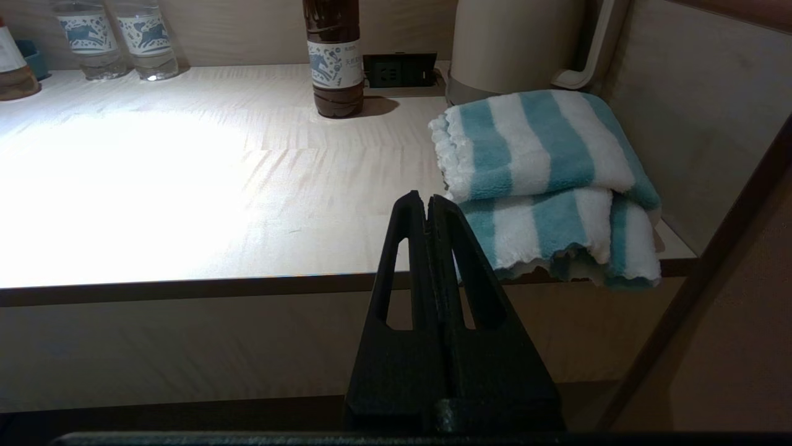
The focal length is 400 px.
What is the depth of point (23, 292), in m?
0.29
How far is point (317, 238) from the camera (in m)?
0.33
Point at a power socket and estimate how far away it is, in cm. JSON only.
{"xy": [398, 70], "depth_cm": 60.2}
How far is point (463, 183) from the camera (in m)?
0.29
